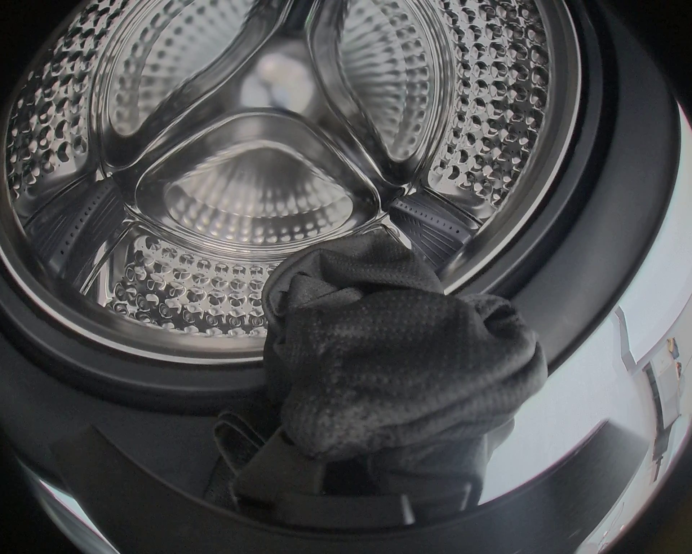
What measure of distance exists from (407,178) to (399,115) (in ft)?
0.35

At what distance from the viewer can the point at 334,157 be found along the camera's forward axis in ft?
0.77

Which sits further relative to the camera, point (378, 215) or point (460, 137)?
point (378, 215)

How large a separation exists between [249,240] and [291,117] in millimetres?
186

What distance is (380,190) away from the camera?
0.985 ft

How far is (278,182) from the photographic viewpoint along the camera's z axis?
0.791 ft

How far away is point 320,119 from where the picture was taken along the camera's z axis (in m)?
0.19

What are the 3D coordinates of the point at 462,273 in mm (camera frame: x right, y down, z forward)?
(78, -2, 113)

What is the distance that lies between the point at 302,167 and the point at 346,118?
8.8 cm

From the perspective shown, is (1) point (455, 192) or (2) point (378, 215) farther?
(2) point (378, 215)

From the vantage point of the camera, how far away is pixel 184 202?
0.20 meters

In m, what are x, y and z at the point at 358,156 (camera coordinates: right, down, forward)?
(0.019, -0.175, 0.243)

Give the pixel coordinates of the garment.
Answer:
(403, 361)

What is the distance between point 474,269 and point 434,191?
221 mm

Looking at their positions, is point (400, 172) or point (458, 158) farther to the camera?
point (400, 172)

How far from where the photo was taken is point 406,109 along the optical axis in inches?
8.53

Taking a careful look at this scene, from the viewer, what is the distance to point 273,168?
22.2 centimetres

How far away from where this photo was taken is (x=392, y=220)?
0.31m
